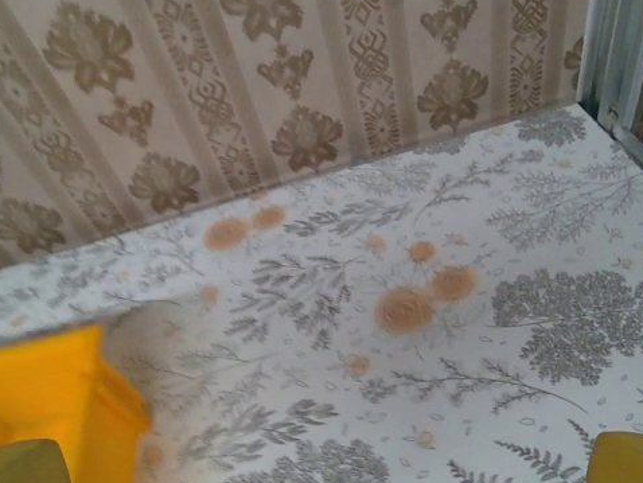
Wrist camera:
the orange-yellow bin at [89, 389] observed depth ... 11.5 inches
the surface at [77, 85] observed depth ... 16.6 inches
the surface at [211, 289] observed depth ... 16.8 inches
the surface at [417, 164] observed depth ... 18.7 inches
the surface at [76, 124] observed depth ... 17.5 inches
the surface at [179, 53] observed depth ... 16.6 inches
